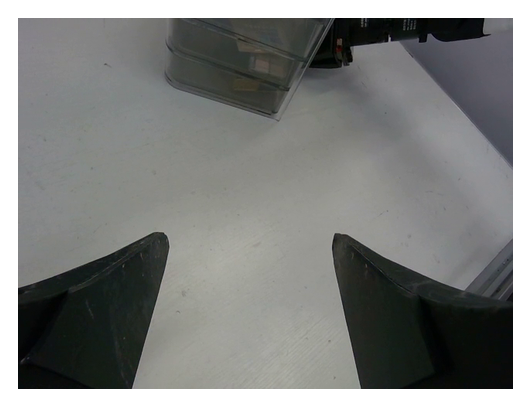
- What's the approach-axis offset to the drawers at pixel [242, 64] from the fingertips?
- 30.2 centimeters more.
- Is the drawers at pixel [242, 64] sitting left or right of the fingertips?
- Easy: left.
